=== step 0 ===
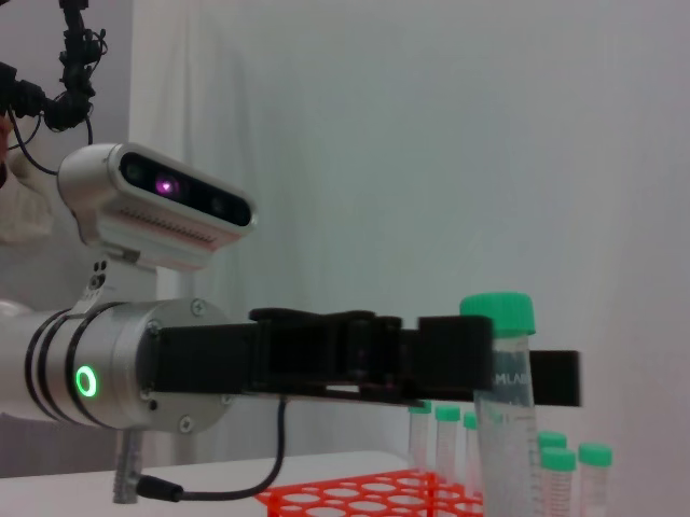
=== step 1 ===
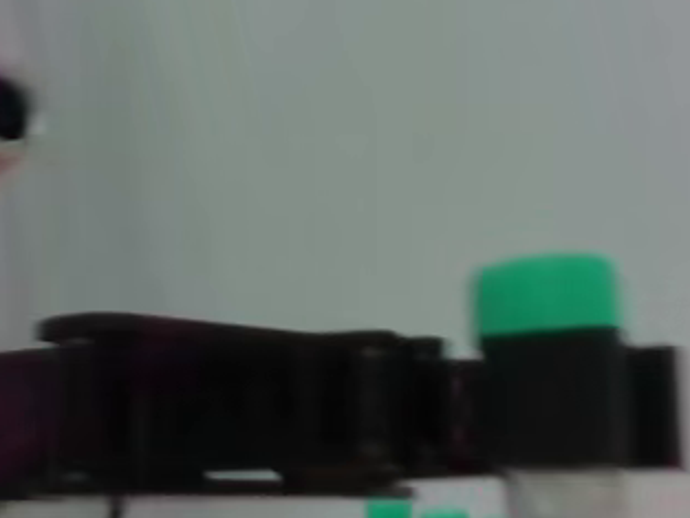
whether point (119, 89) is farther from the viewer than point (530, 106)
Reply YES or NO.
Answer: YES
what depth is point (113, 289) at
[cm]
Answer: approx. 90.8 cm
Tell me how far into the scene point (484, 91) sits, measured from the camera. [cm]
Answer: approx. 68.1 cm
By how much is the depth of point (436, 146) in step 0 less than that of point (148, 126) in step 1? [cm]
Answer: 17.1 cm
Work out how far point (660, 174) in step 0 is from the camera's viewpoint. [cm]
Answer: approx. 52.3 cm
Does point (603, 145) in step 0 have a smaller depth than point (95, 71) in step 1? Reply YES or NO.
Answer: YES
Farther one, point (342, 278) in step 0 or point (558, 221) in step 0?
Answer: point (342, 278) in step 0
